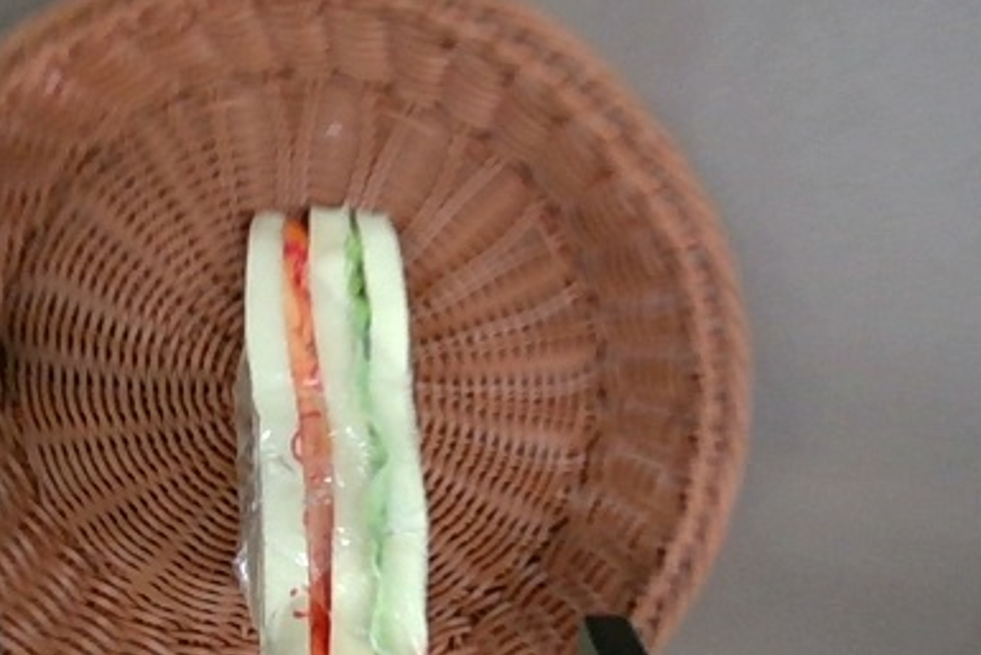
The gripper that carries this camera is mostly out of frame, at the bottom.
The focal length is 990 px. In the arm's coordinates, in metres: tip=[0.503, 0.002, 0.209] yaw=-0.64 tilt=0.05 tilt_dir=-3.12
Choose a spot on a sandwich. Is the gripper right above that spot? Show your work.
Sandwich: at (335, 457)
Where the gripper would land: (340, 411)
Gap right in the picture ≈ -0.002 m
Gap up in the picture ≈ -0.011 m
Picture right, in the arm's axes = (cos(yaw), sin(yaw)) = (cos(-0.64), sin(-0.64)) = (0.802, -0.597)
Picture up, in the arm's axes = (-sin(yaw), cos(yaw)) = (0.597, 0.802)
Move = gap right × picture right + gap up × picture up = -0.002 × (0.802, -0.597) + (-0.011) × (0.597, 0.802) = (-0.008, -0.008) m
Goal = tip + move = (0.503, 0.002) + (-0.008, -0.008) = (0.495, -0.006) m
Length of the move = √((-0.008)² + (-0.008)²) = 0.011 m
Lined up (within 0.02 m)? 0.011 < 0.02, so yes
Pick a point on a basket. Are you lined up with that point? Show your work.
Basket: at (34, 355)
Where the gripper would land: (340, 411)
Gap right in the picture ≈ -0.118 m
Gap up in the picture ≈ -0.001 m
Picture right, in the arm's axes = (cos(yaw), sin(yaw)) = (cos(-0.64), sin(-0.64)) = (0.802, -0.597)
Picture up, in the arm's axes = (-sin(yaw), cos(yaw)) = (0.597, 0.802)
Move = gap right × picture right + gap up × picture up = -0.118 × (0.802, -0.597) + (-0.001) × (0.597, 0.802) = (-0.095, 0.070) m
Goal = tip + move = (0.503, 0.002) + (-0.095, 0.070) = (0.408, 0.072) m
Length of the move = √((-0.095)² + 0.070²) = 0.118 m
Lined up (within 0.02 m)? 0.118 ≥ 0.02, so no
